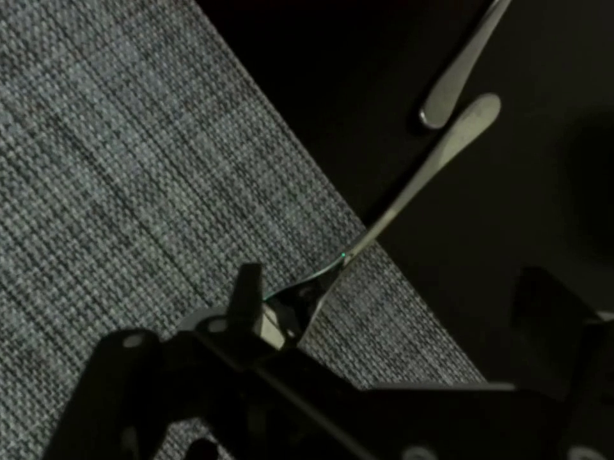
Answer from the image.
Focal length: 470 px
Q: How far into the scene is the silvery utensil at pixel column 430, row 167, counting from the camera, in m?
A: 0.199 metres.
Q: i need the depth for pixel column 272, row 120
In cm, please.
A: 17.9 centimetres.
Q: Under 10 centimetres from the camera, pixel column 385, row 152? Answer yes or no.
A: No.
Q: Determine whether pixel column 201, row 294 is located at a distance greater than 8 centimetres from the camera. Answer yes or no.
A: Yes.
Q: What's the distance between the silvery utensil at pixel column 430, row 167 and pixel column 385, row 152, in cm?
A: 2.1 centimetres.
